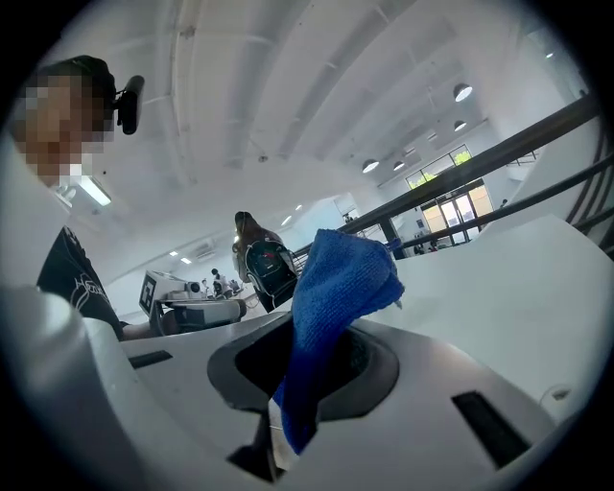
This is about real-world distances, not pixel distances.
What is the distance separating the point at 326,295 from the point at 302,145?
15.953 feet

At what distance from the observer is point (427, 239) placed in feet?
2.059

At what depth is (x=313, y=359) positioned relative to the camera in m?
0.075

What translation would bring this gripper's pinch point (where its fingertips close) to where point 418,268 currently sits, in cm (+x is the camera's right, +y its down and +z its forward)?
(45.4, 4.9, 39.0)

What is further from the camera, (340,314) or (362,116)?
(362,116)

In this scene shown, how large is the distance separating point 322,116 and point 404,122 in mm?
3214

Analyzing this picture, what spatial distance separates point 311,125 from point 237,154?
214.5cm

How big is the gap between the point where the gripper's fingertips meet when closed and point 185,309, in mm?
135

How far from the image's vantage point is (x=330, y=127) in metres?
3.584

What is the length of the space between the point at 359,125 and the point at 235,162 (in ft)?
12.707

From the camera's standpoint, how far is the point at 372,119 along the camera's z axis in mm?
3539

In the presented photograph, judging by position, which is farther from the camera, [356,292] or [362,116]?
[362,116]

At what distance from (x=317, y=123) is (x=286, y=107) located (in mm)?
1100

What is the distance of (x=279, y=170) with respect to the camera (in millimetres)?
4069

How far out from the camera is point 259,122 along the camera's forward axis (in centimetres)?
260.0

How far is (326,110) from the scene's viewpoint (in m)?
3.019

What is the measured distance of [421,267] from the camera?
1.609 ft

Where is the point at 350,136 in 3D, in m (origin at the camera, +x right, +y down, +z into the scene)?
(1.425, -3.517, 4.078)

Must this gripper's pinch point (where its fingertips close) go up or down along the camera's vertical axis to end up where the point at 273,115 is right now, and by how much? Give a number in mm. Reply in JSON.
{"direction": "up", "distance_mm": 2938}

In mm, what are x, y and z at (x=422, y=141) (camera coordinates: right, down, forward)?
(4649, -4102, 4223)

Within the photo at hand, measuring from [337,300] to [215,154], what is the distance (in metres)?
3.918

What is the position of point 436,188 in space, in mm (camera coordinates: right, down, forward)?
(570, -241, 497)

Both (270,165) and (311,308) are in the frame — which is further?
(270,165)

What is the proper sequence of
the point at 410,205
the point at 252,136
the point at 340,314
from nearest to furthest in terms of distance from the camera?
the point at 340,314, the point at 410,205, the point at 252,136

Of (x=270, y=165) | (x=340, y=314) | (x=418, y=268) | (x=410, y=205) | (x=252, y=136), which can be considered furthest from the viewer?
(x=270, y=165)

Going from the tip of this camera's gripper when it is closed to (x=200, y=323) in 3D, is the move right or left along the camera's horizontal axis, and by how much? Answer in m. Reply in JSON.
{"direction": "left", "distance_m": 0.115}

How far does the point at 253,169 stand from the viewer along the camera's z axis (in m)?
3.636
